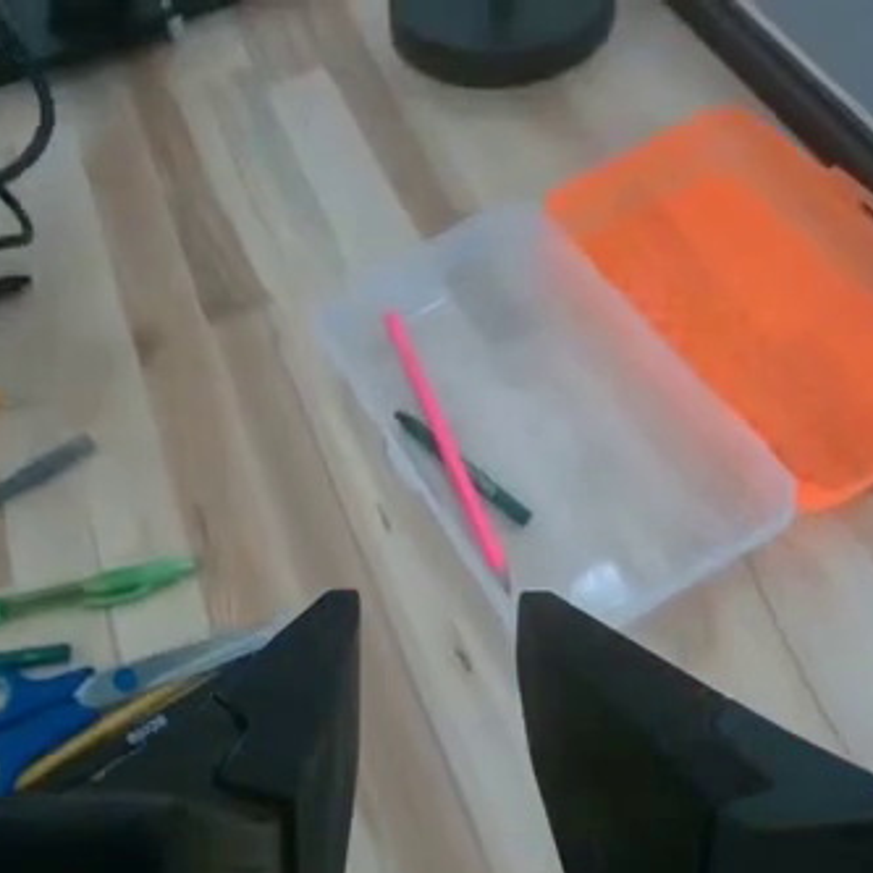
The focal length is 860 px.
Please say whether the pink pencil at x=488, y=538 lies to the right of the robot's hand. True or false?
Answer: true
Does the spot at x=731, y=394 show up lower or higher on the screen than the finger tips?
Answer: In the photo, the spot at x=731, y=394 appears higher than the finger tips.
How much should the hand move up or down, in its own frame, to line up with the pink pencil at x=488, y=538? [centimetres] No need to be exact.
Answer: Move 11 centimetres down.
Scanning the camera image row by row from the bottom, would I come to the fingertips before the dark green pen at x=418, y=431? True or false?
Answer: True.
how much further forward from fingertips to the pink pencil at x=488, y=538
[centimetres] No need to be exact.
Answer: Roughly 26 centimetres.
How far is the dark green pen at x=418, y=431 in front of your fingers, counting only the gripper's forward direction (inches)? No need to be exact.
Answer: The dark green pen at x=418, y=431 is 12 inches ahead.
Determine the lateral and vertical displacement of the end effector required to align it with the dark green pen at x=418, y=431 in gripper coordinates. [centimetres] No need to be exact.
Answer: Move 2 centimetres right and 7 centimetres down.
